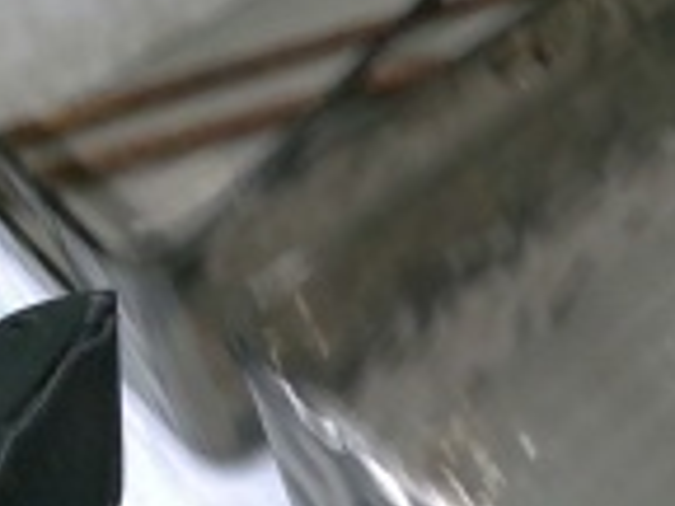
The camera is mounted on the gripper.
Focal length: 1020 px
I need to know which of point <297, 470> and point <311, 138> is farther from the camera. Tell me briefly.
Probably point <311, 138>.
So is point <133, 353> further from the camera than 500 mm, would you say? (yes/no)
no
Please report the distance between the lens and point <546, 503>. No need to be exact. Tell me briefly.
Looks like 221 mm.
Length of the straight line joining point <180, 433> and point <236, 461>? No need to be exact. Tell me briefly.
Straight line: 15 mm.
